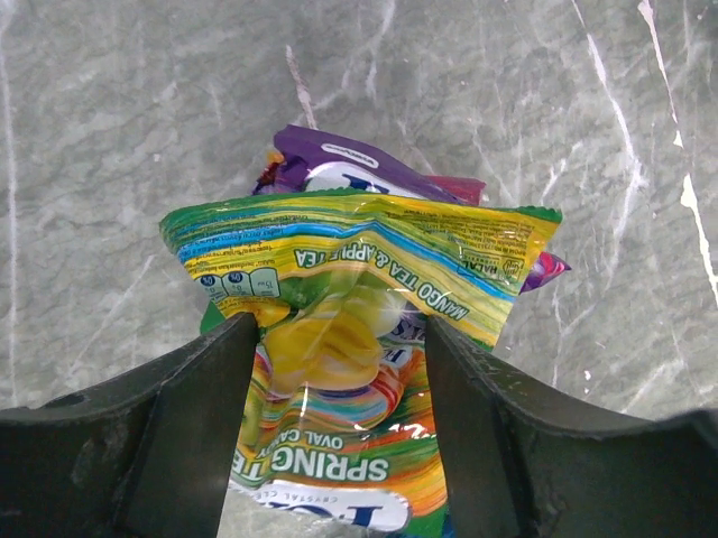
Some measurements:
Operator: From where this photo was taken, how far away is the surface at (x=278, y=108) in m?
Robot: 0.266
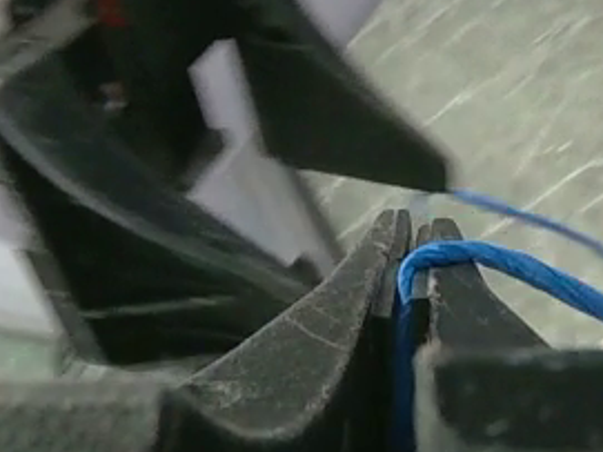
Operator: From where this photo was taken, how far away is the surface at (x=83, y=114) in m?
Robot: 0.232
